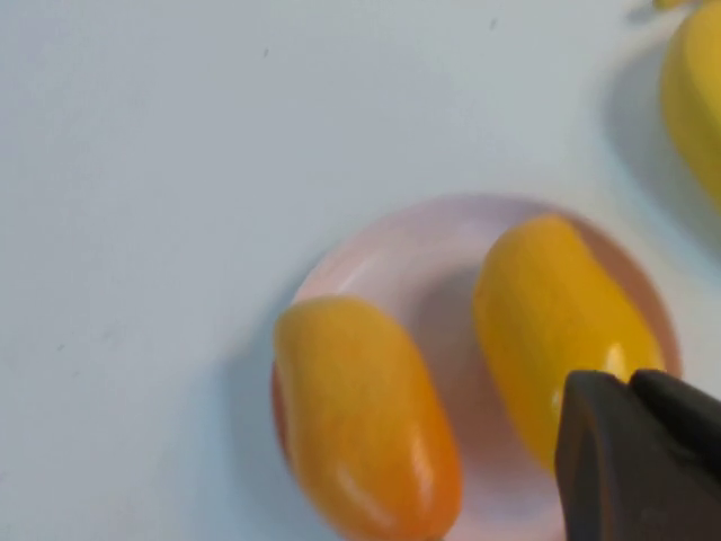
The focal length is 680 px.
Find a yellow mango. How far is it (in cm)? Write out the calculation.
Pixel: (559, 316)
Endpoints: (495, 381), (617, 283)
Apparent size = √((617 − 495)² + (381 − 283)²) = 156 px
Actual size ≈ 6.5 cm
Distance from the camera = focal length × actual size ÷ apparent size = 680 × 6.5 ÷ 156 = 28.3 cm
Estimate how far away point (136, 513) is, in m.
0.331
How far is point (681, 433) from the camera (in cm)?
9.3
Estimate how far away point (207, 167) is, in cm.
43.8
